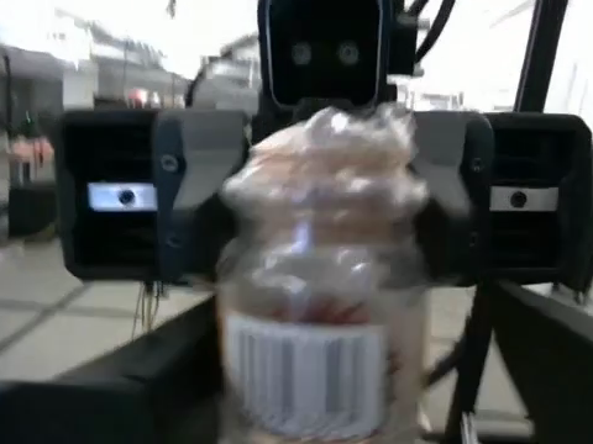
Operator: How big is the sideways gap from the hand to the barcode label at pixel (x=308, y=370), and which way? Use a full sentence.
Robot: The sideways correction needed to align the end effector with the barcode label at pixel (x=308, y=370) is 1.4 cm to the left.
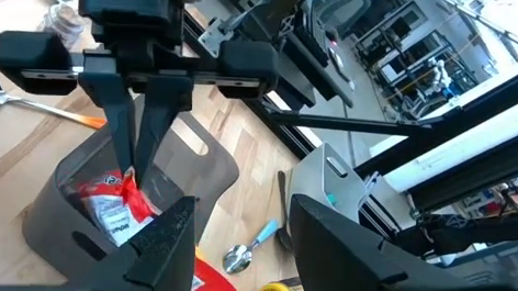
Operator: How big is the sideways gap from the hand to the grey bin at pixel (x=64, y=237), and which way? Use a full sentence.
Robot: The sideways correction needed to align the end effector with the grey bin at pixel (x=64, y=237) is 11.7 cm to the left.
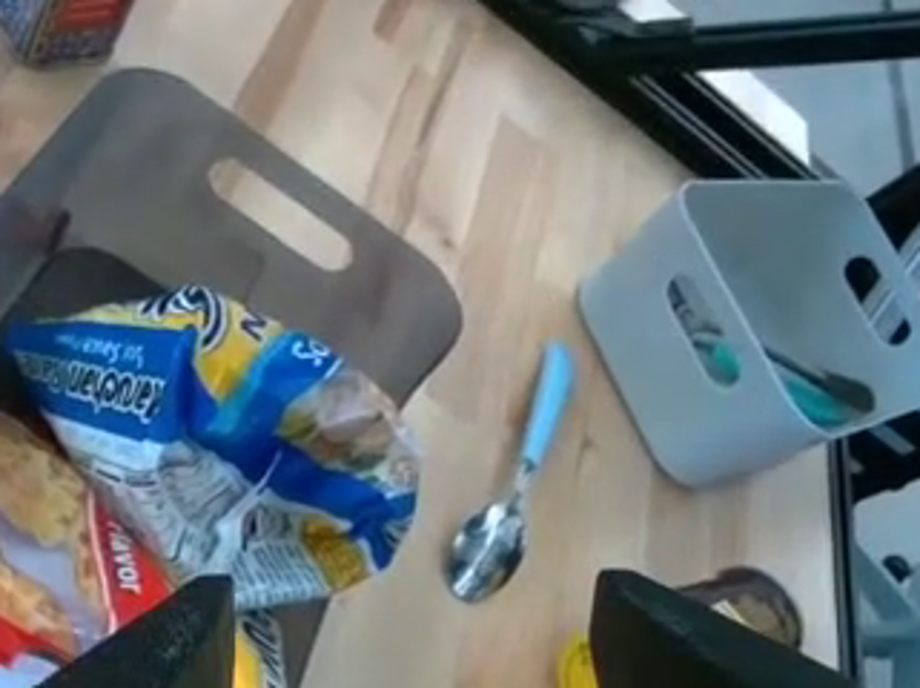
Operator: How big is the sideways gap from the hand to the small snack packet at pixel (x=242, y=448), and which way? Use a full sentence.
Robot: The sideways correction needed to align the end effector with the small snack packet at pixel (x=242, y=448) is 3.3 cm to the left.
